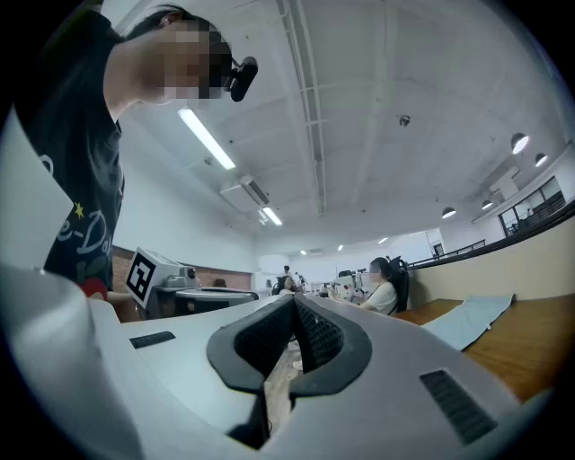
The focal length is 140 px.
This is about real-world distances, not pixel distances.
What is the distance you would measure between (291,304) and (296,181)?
330.2 cm

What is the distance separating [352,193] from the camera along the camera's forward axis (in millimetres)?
3805

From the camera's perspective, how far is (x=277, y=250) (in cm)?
470.8

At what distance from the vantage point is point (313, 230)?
4.500 meters

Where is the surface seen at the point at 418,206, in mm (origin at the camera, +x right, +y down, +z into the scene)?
(4116, -752, 3552)

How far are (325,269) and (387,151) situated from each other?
12.819ft

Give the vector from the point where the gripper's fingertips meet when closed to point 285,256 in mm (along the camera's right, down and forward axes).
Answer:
(-337, 992, 4907)

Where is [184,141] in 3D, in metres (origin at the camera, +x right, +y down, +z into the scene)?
(-1.900, -1.512, 1.720)

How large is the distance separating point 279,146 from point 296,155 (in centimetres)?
39.6

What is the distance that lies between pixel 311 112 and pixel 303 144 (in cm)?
55.6

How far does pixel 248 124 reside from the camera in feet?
5.985

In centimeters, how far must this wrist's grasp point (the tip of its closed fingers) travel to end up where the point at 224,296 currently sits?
8.9

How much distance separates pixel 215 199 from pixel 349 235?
4.016 meters

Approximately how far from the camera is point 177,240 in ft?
7.715

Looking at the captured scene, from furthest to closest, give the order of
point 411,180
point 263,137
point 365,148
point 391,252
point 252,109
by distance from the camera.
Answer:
point 391,252 > point 411,180 > point 365,148 > point 263,137 > point 252,109

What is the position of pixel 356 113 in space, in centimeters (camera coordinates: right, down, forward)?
(106.0, -198.0, 179.1)

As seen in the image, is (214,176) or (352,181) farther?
(352,181)

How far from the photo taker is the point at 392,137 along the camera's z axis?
6.846ft

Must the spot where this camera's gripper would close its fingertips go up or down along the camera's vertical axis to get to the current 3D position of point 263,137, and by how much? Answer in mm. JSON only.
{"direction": "up", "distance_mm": 1660}

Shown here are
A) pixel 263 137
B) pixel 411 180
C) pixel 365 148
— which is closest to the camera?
pixel 263 137

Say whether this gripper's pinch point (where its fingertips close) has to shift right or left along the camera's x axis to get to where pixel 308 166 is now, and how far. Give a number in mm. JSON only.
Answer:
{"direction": "right", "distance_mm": 300}

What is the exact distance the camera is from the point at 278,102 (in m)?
1.582

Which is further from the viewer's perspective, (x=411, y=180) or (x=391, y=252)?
(x=391, y=252)

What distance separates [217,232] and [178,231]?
1164 millimetres

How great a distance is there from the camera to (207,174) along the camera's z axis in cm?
249.5

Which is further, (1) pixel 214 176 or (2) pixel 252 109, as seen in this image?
(1) pixel 214 176

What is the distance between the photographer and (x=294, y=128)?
1933 mm
